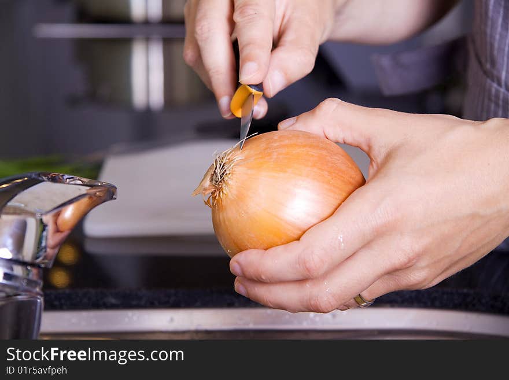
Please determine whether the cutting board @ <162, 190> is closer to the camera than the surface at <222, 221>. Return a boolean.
false
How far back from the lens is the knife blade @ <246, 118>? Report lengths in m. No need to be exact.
0.56
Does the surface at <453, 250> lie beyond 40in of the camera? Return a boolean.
false
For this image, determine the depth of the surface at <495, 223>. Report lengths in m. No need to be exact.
0.53
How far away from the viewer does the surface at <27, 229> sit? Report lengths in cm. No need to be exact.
44
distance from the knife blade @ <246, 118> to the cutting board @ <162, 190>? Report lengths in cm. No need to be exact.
27
